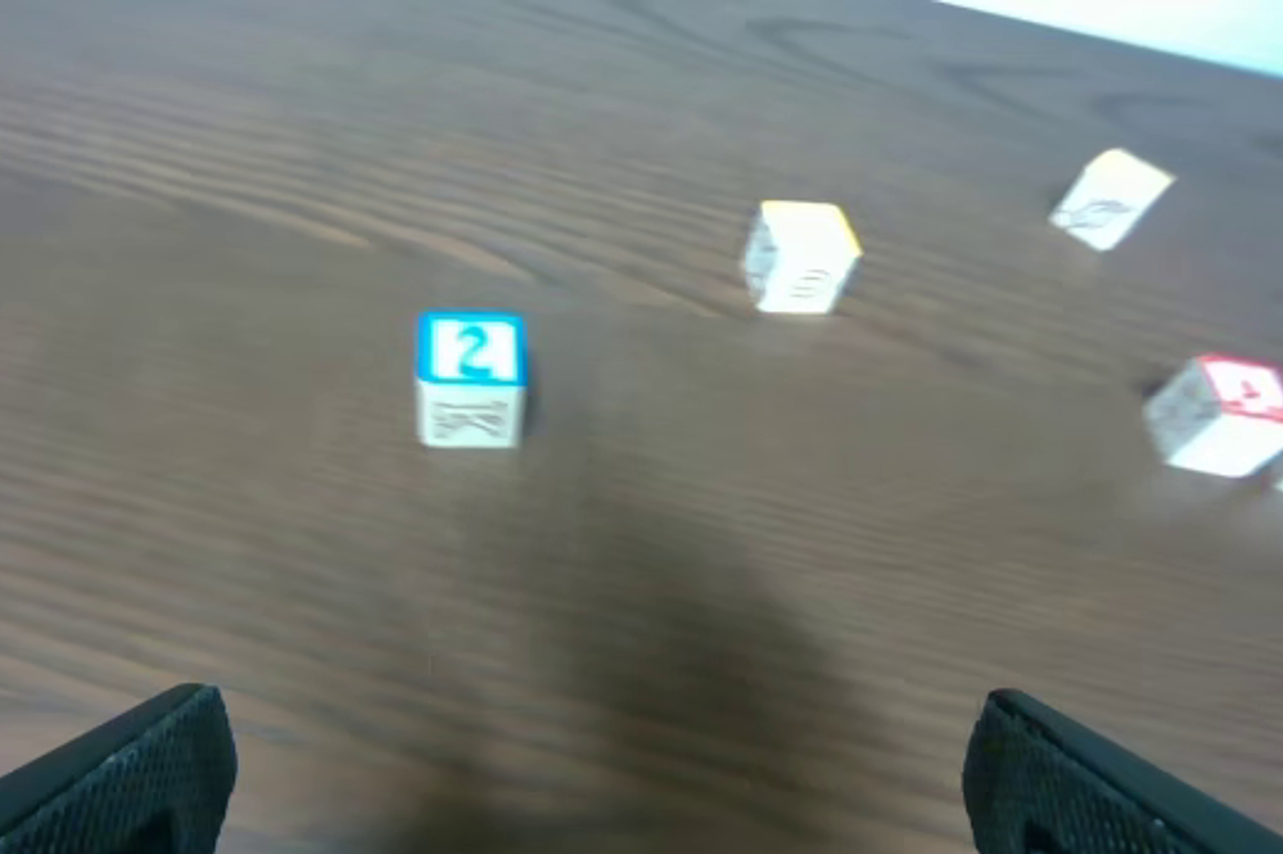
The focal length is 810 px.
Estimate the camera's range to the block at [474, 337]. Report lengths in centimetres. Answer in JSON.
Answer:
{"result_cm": 24.0}
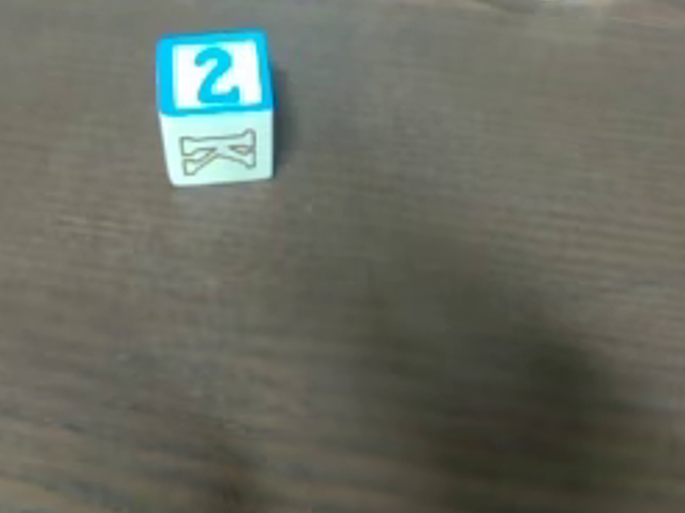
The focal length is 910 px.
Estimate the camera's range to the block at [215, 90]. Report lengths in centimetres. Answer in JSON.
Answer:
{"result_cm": 23.7}
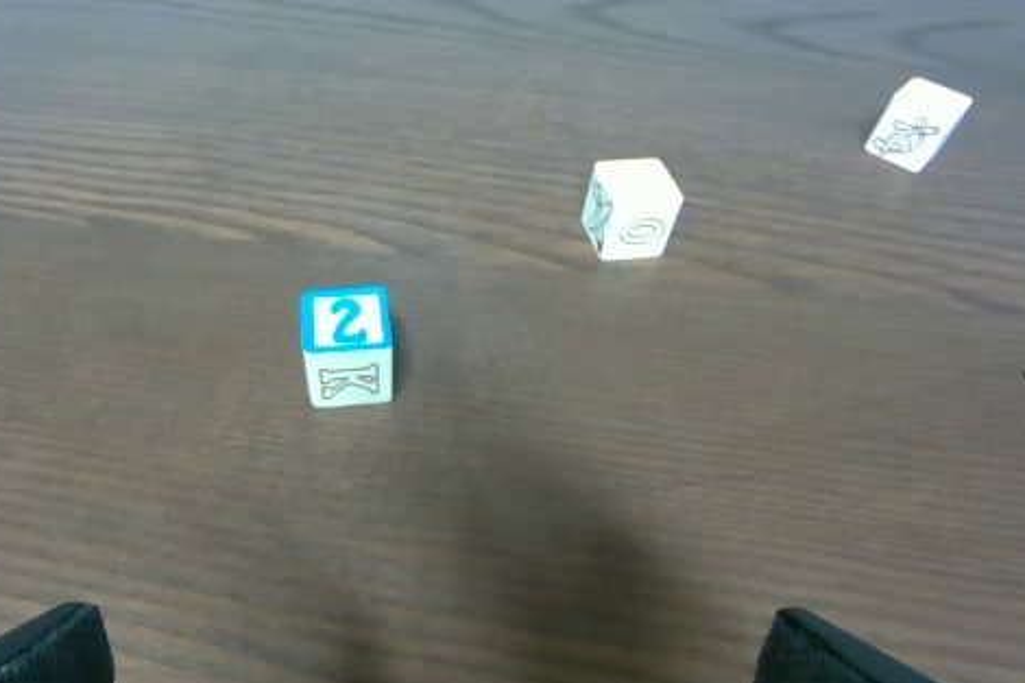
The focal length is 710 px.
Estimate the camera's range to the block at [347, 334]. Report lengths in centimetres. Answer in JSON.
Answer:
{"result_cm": 23.6}
